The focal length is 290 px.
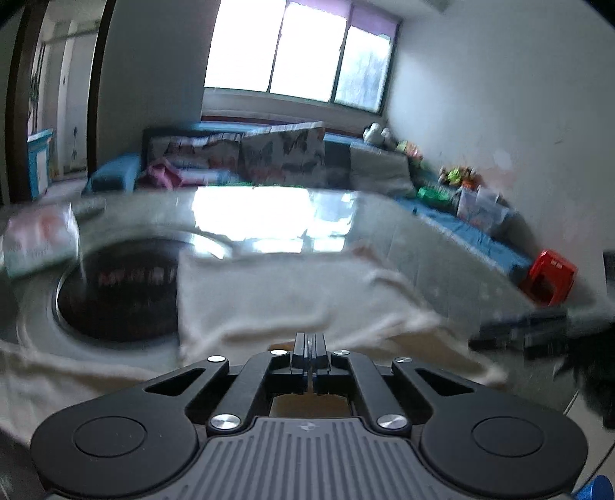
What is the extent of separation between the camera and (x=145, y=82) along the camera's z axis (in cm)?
137.5

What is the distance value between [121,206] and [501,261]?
1.791 m

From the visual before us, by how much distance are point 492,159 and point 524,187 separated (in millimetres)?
371

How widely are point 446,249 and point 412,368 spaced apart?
538 mm

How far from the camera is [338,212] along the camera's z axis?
2.031ft

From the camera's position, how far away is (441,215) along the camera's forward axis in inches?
75.92

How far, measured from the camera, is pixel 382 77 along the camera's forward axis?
2689 millimetres

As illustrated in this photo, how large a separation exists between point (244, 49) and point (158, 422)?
2.988 meters

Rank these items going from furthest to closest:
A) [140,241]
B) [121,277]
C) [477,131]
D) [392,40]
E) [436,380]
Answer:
[392,40] > [477,131] > [140,241] > [121,277] > [436,380]

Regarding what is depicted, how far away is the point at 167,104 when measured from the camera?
1541 millimetres

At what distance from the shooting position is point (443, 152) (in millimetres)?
2294

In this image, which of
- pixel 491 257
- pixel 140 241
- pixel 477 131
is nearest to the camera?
pixel 140 241

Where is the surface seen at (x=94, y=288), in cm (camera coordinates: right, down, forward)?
(-25.5, 2.2, 26.9)

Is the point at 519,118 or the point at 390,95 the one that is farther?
the point at 390,95

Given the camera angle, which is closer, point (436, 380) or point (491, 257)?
point (436, 380)

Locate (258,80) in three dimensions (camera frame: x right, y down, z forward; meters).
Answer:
(-0.493, -1.842, 2.303)

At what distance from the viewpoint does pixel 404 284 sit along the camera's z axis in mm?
371

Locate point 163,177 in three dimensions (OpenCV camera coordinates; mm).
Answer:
(-776, -496, 1330)

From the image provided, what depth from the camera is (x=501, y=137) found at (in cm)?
171.7

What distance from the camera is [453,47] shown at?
71.61 inches

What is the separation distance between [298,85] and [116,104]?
180.2 centimetres

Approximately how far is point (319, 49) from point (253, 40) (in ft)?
2.297
